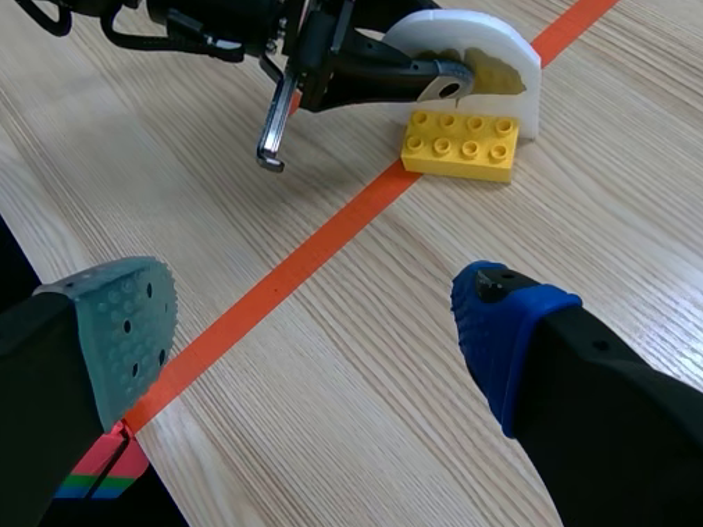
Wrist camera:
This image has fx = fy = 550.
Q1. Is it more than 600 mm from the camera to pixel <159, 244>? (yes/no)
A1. No.

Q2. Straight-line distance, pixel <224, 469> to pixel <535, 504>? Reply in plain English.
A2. The estimated distance from pixel <535, 504> to pixel <224, 469> is 164 mm.

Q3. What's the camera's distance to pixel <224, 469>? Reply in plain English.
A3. Measured from the camera, pixel <224, 469> is 299 mm away.

